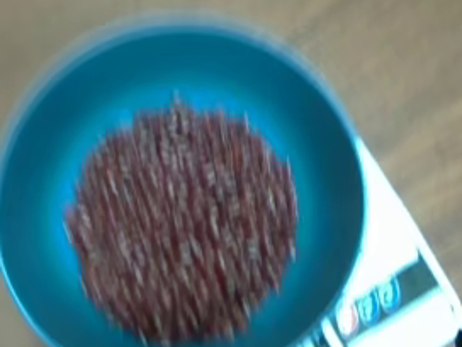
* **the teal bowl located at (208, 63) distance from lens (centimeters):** 30.1
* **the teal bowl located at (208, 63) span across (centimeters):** 17.1
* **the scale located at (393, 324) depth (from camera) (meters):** 0.309
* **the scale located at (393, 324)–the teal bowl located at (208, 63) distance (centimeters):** 17.9
